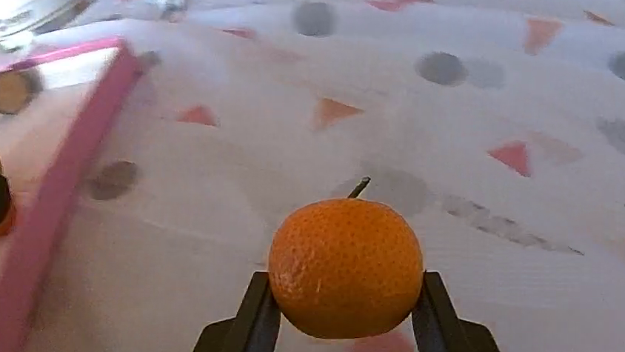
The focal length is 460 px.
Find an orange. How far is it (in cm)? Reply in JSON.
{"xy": [344, 261], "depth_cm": 10.3}
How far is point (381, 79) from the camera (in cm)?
28.7
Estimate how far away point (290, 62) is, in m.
0.302
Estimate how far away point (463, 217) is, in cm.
20.9
